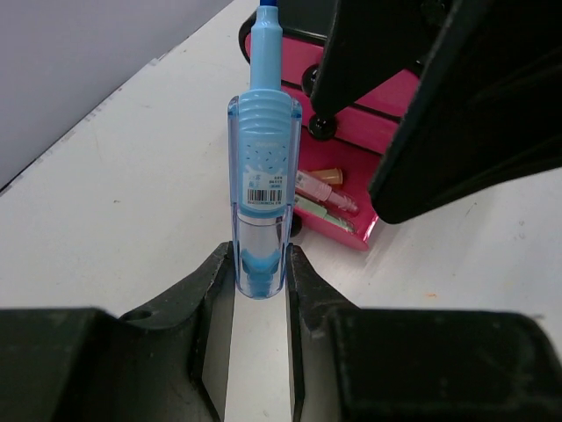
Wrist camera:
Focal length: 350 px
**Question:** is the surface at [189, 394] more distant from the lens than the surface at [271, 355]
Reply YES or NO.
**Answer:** NO

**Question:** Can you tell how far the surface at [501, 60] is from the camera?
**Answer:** Looks like 7.0 centimeters.

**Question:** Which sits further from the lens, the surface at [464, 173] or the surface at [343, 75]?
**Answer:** the surface at [343, 75]

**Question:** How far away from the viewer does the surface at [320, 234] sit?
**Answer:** Around 39.8 centimeters.

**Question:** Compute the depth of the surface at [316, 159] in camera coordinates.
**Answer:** It's roughly 43.1 centimeters from the lens.

